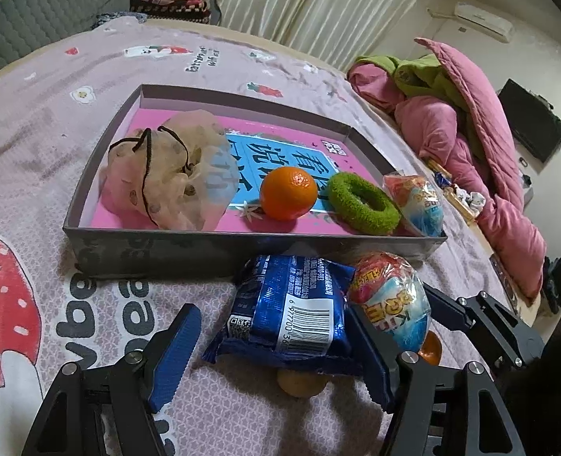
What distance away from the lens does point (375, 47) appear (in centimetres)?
225.0

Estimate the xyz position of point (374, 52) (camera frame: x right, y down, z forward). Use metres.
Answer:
(1.160, -2.185, 2.305)

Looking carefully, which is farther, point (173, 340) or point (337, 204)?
point (337, 204)

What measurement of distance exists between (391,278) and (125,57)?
1.721 feet

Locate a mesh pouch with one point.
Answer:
[167, 177]

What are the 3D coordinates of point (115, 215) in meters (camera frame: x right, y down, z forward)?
(-0.097, -0.009, 0.121)

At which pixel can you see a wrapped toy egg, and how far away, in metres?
(418, 205), 0.204 metres

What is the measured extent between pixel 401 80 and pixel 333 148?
0.767 metres

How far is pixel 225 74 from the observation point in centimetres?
39.4

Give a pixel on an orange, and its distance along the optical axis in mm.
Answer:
(289, 193), 151 mm

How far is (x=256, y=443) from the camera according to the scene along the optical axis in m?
0.080

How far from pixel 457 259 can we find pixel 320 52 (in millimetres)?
2862

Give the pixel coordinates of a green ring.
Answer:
[364,205]

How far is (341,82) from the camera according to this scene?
2.464 ft

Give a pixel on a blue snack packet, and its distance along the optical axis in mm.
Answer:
(291, 320), 94 mm

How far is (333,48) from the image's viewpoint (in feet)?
7.337

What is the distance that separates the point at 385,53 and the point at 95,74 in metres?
3.293

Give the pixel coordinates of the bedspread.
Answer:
[40,101]

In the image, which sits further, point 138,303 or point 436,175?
point 436,175

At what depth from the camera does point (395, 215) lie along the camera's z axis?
20.7cm

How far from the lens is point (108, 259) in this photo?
96mm

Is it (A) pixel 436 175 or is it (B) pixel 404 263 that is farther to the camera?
(A) pixel 436 175

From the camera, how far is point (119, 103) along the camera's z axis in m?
0.213
